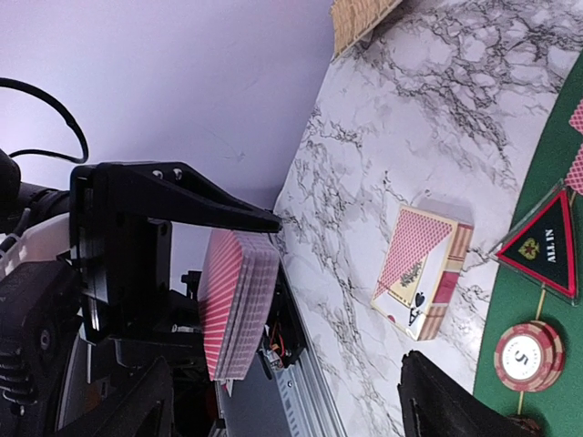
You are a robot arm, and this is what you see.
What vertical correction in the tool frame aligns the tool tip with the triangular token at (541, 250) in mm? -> 10 millimetres up.
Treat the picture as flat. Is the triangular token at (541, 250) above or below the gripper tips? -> Above.
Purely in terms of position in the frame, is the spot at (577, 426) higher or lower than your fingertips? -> Lower.
